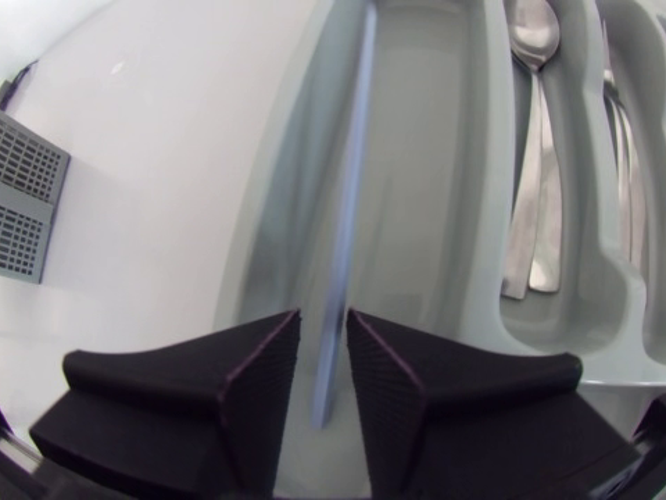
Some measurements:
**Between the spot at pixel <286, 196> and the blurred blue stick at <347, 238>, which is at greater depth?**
The blurred blue stick at <347, 238>.

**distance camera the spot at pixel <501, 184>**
Roughly 9.0 cm.

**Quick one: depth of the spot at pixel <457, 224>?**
Roughly 13.4 cm.

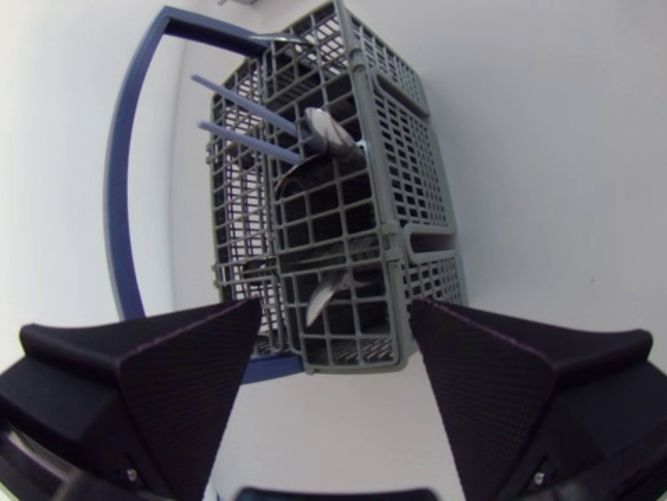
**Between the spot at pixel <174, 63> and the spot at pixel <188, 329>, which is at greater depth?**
The spot at pixel <174, 63>.

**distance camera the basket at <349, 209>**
Roughly 15.1 cm.

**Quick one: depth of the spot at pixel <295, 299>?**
Roughly 17.2 cm.

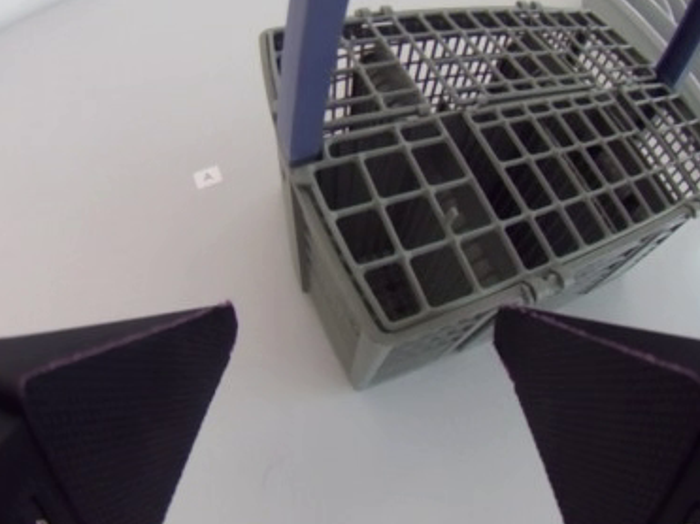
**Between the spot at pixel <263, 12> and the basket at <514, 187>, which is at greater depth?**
The spot at pixel <263, 12>.

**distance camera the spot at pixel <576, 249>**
Roughly 13.4 cm.

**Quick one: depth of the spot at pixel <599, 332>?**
Roughly 6.9 cm.

